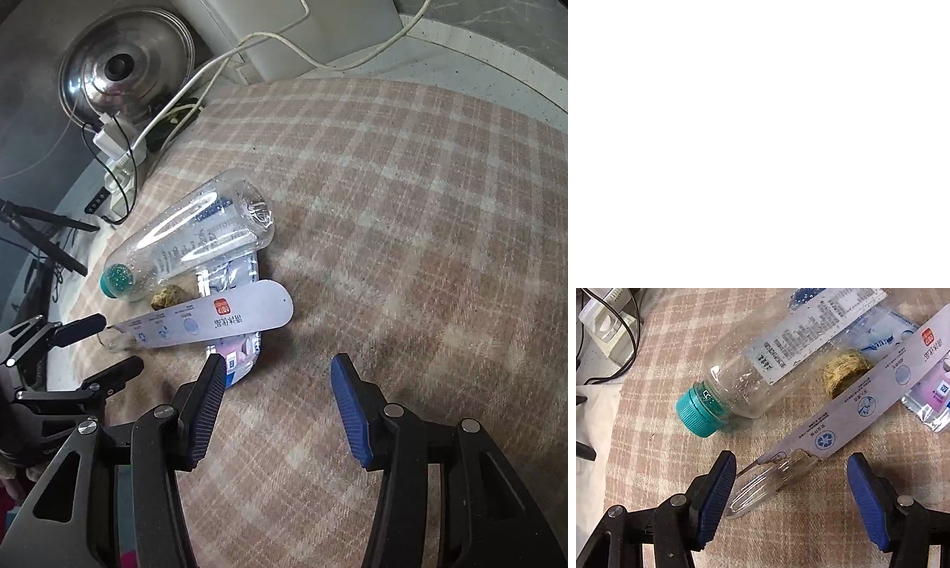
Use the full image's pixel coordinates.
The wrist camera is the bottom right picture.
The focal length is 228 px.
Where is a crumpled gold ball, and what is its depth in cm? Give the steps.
Position in the image: (843, 376)
Edge pixels: (824, 386), (861, 355)
Size in pixels = √((861 - 824)² + (386 - 355)²) = 48 px
True size ≈ 2.8 cm
Distance = focal length × true size / size in pixels = 228 × 2.8 / 48 = 13.3 cm
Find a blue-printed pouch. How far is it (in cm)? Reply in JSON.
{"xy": [877, 332], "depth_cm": 15.4}
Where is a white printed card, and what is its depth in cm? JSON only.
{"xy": [867, 395], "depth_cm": 12.3}
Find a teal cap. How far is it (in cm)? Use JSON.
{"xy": [699, 412], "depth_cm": 12.3}
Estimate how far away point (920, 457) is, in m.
0.124
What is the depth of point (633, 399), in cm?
17.7
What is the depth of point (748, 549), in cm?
11.7
